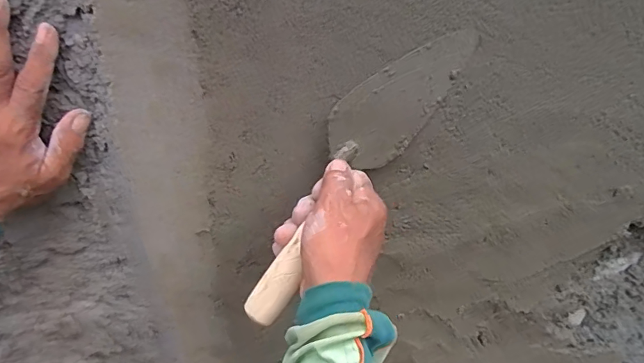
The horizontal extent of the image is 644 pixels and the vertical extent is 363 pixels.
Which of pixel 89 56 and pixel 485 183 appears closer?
pixel 89 56

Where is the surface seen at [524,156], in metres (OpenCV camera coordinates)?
(0.208, -0.025, 0.454)

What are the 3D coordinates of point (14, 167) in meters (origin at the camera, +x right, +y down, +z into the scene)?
(-0.261, -0.012, 0.375)

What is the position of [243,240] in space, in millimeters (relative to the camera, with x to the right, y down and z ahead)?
(-85, 64, 481)

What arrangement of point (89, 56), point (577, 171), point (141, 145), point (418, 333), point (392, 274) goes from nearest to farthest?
point (89, 56), point (141, 145), point (577, 171), point (392, 274), point (418, 333)

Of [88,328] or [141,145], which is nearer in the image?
[141,145]

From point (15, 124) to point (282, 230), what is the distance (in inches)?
9.34

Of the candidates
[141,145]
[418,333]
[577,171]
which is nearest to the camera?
[141,145]

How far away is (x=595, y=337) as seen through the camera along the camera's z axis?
660 millimetres

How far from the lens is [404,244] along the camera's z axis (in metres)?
0.505

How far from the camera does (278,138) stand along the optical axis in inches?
16.49

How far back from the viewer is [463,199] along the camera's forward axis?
480mm

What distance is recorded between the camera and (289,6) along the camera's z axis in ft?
1.168

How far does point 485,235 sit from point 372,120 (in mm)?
214

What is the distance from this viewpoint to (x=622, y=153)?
0.459 m

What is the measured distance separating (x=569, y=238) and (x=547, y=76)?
0.214 m

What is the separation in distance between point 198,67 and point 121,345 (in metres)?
0.398

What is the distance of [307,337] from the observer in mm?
313

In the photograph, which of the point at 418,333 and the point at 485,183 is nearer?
the point at 485,183

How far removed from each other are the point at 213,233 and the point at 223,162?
0.287 feet

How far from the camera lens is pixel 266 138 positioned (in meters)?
0.418

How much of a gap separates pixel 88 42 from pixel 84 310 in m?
0.341

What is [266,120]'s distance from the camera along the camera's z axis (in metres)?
0.408
